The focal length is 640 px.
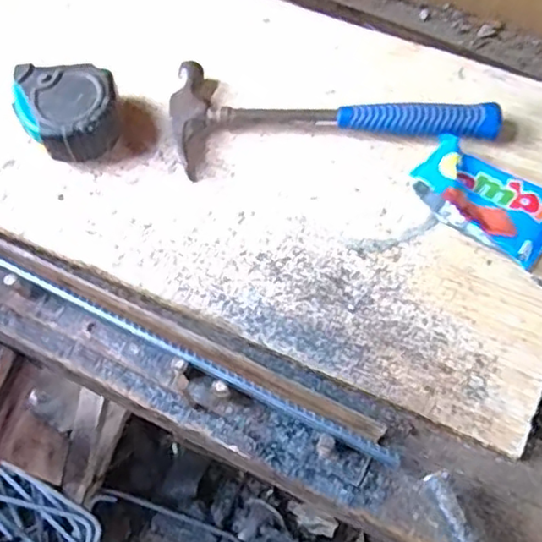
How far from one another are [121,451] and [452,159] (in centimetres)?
98.7

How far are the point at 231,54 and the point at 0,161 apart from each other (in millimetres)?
220

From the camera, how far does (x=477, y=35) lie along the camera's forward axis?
0.713 meters

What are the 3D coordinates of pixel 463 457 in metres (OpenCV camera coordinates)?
(0.133, 0.129, 0.446)

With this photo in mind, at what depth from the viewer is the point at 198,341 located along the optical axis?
46.0cm

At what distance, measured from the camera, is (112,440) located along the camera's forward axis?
3.997 feet

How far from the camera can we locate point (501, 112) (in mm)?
522

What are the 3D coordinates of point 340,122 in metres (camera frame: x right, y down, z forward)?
(0.056, -0.120, 0.524)

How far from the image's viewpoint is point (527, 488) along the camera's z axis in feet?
1.434

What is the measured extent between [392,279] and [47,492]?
891 mm

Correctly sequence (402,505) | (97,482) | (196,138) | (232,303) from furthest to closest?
(97,482)
(196,138)
(232,303)
(402,505)

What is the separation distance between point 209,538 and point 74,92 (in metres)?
0.935

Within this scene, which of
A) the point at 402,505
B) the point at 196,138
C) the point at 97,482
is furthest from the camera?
the point at 97,482

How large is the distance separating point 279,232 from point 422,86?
0.185 m

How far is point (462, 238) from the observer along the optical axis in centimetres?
49.9

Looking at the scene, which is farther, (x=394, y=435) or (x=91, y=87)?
(x=91, y=87)

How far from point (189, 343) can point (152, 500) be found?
33.16 inches

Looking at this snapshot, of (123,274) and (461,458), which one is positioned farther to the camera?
(123,274)

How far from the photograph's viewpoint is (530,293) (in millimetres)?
484

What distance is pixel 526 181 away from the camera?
50.6cm

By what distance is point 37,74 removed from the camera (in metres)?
0.509

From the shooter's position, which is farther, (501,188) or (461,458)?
(501,188)

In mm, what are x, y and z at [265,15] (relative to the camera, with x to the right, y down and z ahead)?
(-5, -233, 597)
